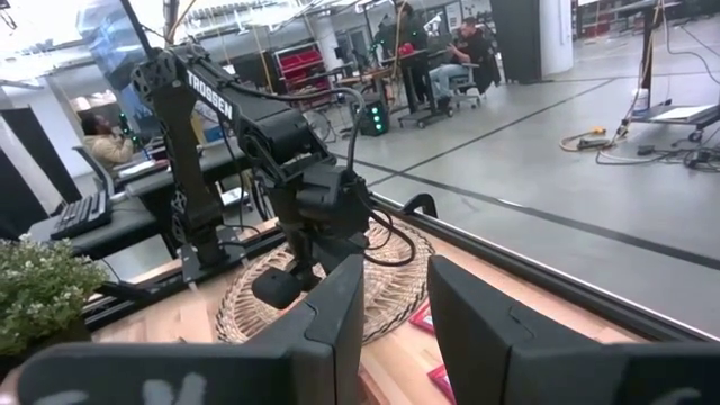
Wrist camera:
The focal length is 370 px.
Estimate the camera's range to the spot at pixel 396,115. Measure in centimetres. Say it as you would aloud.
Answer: Five hundred eighteen centimetres.
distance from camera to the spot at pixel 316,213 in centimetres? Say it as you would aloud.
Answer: Thirty-nine centimetres.
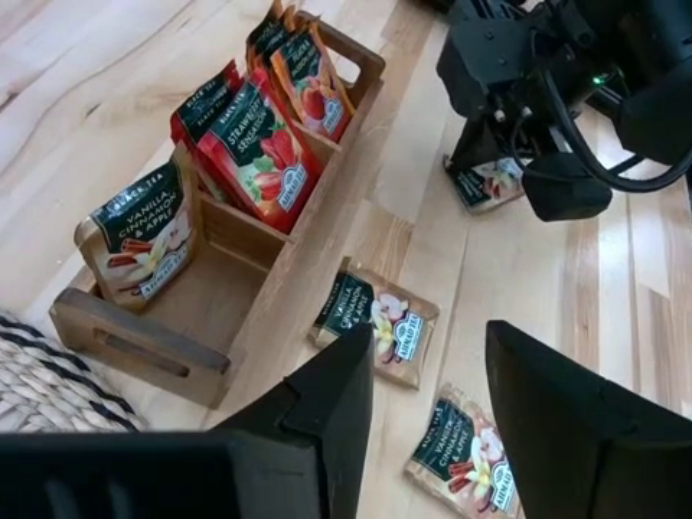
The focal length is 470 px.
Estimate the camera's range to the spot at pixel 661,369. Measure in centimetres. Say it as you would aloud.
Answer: Thirty-seven centimetres.
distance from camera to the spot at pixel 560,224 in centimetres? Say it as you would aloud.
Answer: Forty-one centimetres.
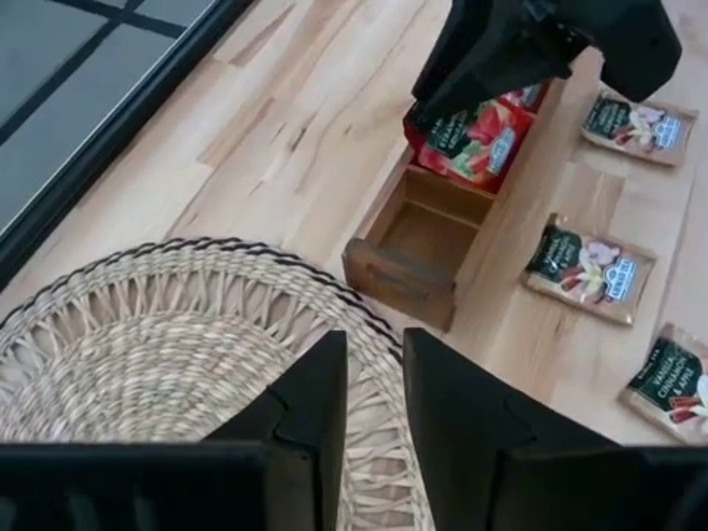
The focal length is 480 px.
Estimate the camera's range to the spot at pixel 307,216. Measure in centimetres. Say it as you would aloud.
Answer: Thirty-eight centimetres.
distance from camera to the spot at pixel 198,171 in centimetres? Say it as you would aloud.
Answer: Forty-one centimetres.
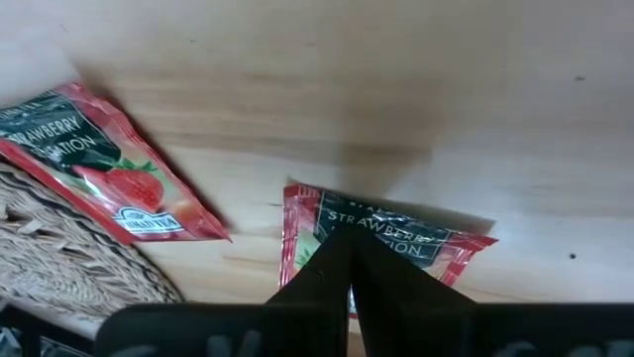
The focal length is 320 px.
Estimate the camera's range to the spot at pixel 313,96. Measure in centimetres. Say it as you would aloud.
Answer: Seven centimetres.
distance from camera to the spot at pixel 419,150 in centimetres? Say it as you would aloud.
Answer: Eight centimetres.
